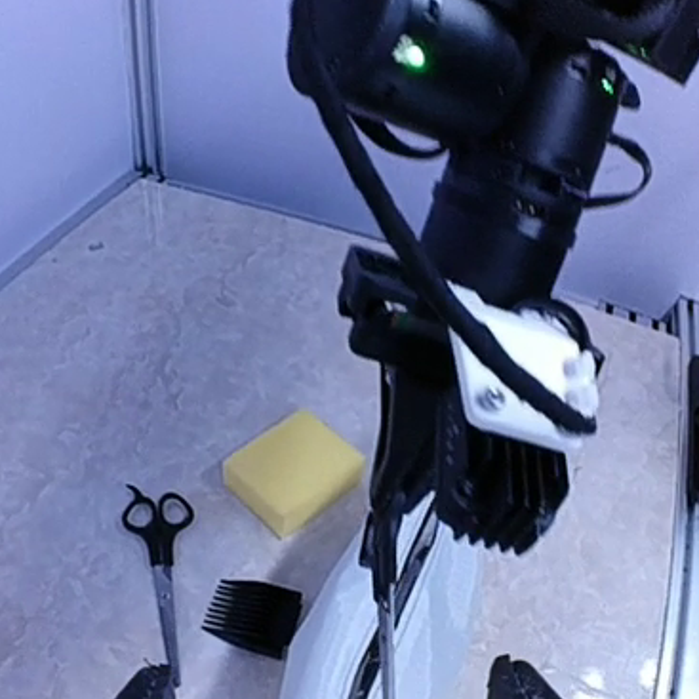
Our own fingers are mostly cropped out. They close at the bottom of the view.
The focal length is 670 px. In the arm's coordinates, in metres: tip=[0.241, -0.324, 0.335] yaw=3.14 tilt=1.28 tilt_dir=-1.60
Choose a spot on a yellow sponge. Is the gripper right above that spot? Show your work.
Yellow sponge: at (299, 465)
Spot straight below the gripper: below the image
Error right in the image: about -0.003 m
Error up in the image: about 0.280 m
Image right, in the arm's axes = (cos(yaw), sin(yaw)) = (cos(3.14), sin(3.14)) = (-1.000, 0.002)
Image up, in the arm's axes = (-sin(yaw), cos(yaw)) = (-0.002, -1.000)
Move = error right * image right + error up * image up = -0.003 * (-1.000, 0.002) + 0.280 * (-0.002, -1.000) = (0.002, -0.280) m
Goal = tip + move = (0.241, -0.324) + (0.002, -0.280) = (0.243, -0.604) m
Length of the move = sqrt(0.002^2 + (-0.280)^2) = 0.280 m
Lined up (within 0.02 m)? 0.280 >= 0.02, so no
